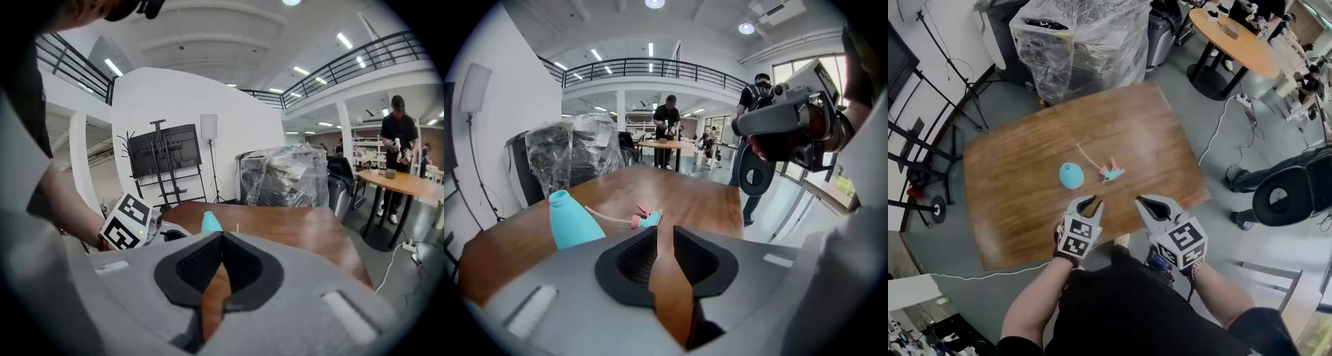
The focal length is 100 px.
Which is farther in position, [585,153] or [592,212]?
[585,153]

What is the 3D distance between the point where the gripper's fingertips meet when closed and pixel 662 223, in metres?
0.15

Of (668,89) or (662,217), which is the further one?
(668,89)

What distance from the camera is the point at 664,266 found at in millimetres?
150

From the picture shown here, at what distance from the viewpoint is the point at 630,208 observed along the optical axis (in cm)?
28.7

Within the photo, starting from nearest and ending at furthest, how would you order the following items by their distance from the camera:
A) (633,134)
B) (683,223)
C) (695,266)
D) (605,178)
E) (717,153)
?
(695,266) < (683,223) < (605,178) < (717,153) < (633,134)

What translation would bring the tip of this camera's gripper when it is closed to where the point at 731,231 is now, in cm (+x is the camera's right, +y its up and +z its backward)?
(15.7, -8.5, -10.7)

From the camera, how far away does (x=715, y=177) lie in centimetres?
232.1

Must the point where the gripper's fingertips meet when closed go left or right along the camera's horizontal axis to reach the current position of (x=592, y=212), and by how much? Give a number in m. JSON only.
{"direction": "left", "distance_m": 0.211}

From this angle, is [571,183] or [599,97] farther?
[599,97]

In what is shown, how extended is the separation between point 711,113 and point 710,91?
1385 millimetres

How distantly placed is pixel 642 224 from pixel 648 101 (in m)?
4.65

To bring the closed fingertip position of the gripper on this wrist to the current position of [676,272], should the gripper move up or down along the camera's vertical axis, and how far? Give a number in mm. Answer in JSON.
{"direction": "down", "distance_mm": 112}

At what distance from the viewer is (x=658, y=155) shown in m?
1.73

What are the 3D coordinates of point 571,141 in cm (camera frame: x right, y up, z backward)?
(-41.9, 15.3, -36.3)

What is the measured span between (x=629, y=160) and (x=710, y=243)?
4.770 ft

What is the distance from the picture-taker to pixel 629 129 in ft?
11.06

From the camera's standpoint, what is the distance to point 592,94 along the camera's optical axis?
2586 millimetres

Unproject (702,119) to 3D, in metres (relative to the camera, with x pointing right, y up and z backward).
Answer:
(1.748, 2.640, -4.404)

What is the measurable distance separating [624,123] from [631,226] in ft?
12.01

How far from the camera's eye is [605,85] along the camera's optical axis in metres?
2.49

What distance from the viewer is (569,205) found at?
0.10 meters

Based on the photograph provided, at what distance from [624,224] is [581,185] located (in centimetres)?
30.6

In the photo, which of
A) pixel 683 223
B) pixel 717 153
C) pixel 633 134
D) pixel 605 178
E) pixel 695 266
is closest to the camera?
pixel 695 266

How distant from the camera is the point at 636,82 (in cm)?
260.0

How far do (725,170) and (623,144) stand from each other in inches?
108.14

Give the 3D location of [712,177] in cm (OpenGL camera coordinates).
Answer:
(111.4, -4.7, -231.4)
